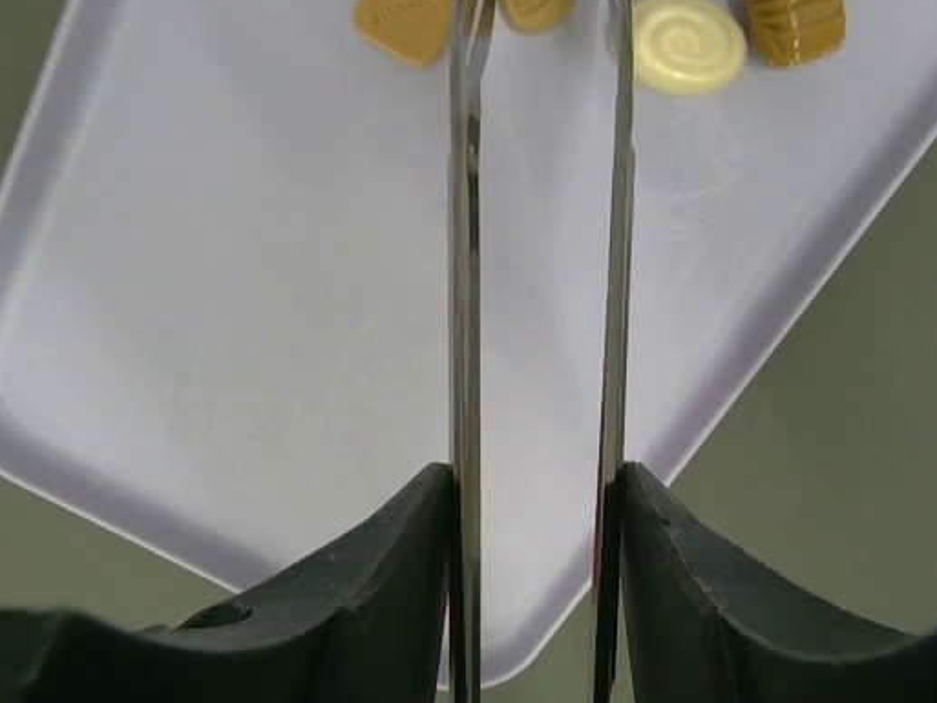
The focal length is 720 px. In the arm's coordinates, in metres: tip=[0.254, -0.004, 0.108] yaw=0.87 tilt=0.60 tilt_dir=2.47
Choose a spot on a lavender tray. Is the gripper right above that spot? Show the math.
Lavender tray: at (243, 300)
Spot straight below the gripper: (544, 364)
Gap right in the picture ≈ -0.098 m
Gap up in the picture ≈ 0.021 m
Picture right, in the arm's axes = (cos(yaw), sin(yaw)) = (cos(0.87), sin(0.87)) = (0.645, 0.764)
Picture up, in the arm's axes = (-sin(yaw), cos(yaw)) = (-0.764, 0.645)
Move = gap right × picture right + gap up × picture up = -0.098 × (0.645, 0.764) + 0.021 × (-0.764, 0.645) = (-0.079, -0.061) m
Target = tip + move = (0.254, -0.004) + (-0.079, -0.061) = (0.175, -0.065) m
Length of the move = √((-0.079)² + (-0.061)²) = 0.100 m
Lined up (within 0.02 m)? 0.100 ≥ 0.02, so no
